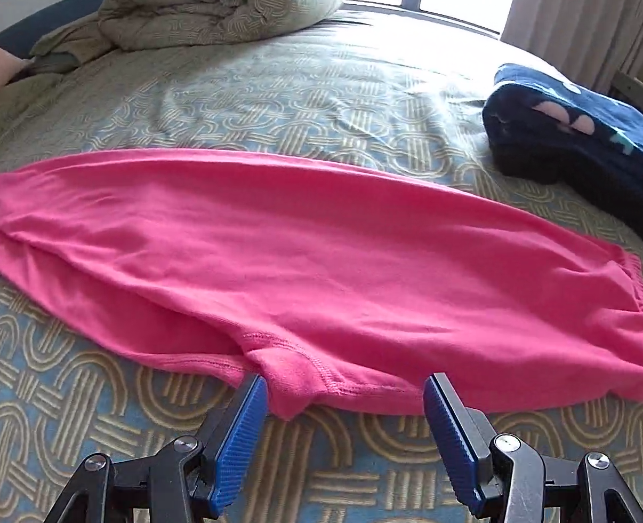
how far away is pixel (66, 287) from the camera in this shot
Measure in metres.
0.197 m.
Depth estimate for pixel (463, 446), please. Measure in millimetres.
69 mm.
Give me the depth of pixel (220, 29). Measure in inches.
24.3 in.
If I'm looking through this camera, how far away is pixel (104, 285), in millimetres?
194 mm.
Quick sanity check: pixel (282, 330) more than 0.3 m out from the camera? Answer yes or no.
No.
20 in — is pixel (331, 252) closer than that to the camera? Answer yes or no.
Yes.
